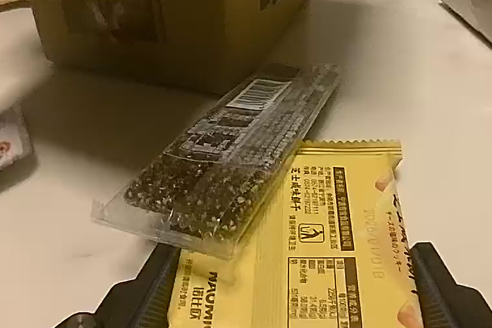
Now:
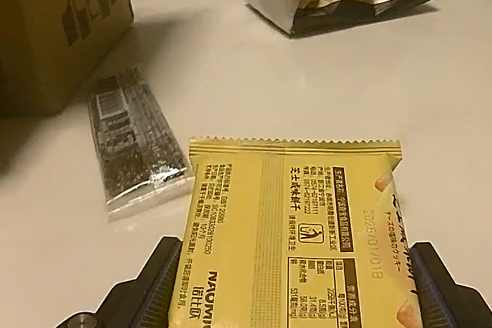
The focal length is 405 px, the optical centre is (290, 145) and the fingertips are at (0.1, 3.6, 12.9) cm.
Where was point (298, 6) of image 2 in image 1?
out of view
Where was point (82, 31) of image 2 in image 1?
out of view
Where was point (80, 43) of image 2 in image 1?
[269, 9]
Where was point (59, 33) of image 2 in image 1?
out of view
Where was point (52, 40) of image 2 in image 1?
out of view
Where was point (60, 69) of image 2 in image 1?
[248, 38]
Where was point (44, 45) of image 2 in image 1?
[238, 2]
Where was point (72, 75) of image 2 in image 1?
[253, 49]
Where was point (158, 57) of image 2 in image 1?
[355, 48]
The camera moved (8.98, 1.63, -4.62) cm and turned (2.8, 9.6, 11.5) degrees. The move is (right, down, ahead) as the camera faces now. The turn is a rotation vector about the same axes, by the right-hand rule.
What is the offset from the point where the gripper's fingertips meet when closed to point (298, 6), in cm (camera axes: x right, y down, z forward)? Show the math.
Match in image 1: out of view, so can't triangulate
Estimated depth ≈ 29.1 cm
Right of the camera ≈ 0.6 cm
Down from the camera ≈ -10.4 cm
Offset = (right, down, depth) − fingertips = (0.6, -10.4, 29.1) − (0.1, 3.6, 12.9) = (0.5, -14.0, 16.2) cm
Would the fingertips close on that exact spot? no
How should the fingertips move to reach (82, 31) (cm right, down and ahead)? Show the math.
Match in image 1: out of view, so can't triangulate
Estimated depth ≈ 25.6 cm
Right of the camera ≈ -15.0 cm
Down from the camera ≈ -8.2 cm
Offset = (right, down, depth) − fingertips = (-15.0, -8.2, 25.6) − (0.1, 3.6, 12.9) = (-15.1, -11.8, 12.7) cm
Would the fingertips close on that exact spot? no
